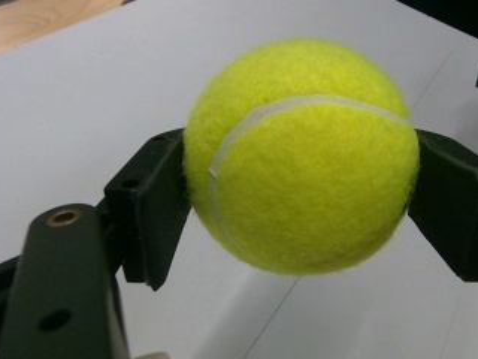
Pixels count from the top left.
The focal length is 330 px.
> How wide is the tennis ball at (300,154) from the gripper's point of view (inches)?
The tennis ball at (300,154) is approximately 2.5 inches in width.
